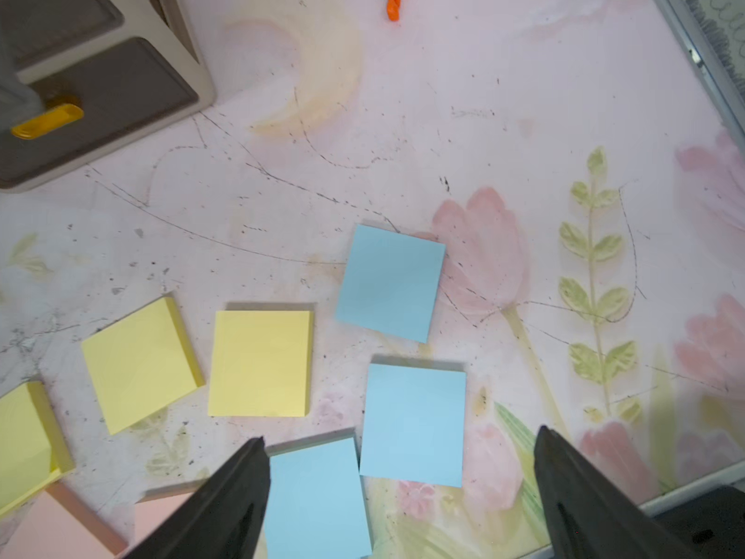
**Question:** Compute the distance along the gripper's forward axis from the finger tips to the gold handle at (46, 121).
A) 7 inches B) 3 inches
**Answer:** A) 7 inches

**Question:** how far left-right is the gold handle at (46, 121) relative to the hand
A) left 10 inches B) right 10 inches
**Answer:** A) left 10 inches

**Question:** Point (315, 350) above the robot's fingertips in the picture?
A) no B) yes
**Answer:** B) yes

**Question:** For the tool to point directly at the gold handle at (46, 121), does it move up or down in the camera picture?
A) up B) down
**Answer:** A) up

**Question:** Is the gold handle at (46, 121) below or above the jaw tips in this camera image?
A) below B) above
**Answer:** B) above

